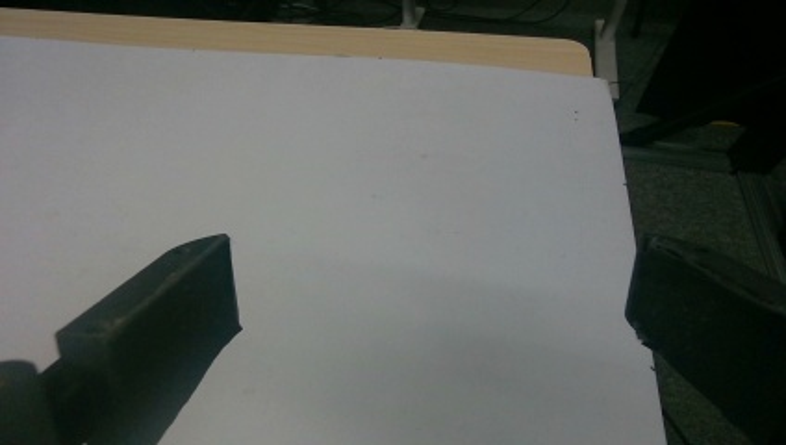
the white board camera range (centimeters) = 25.4
